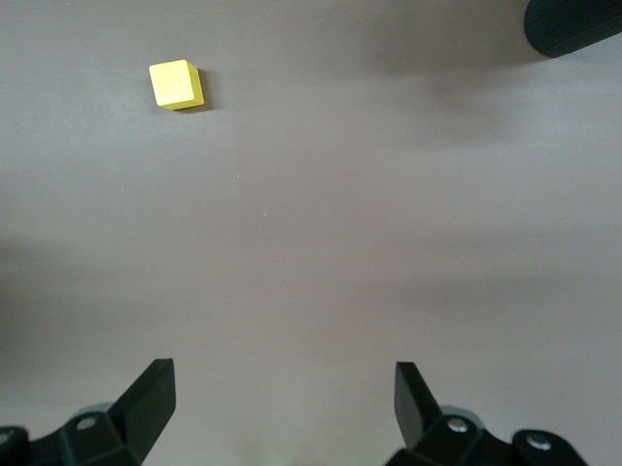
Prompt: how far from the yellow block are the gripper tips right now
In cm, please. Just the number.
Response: 43.0

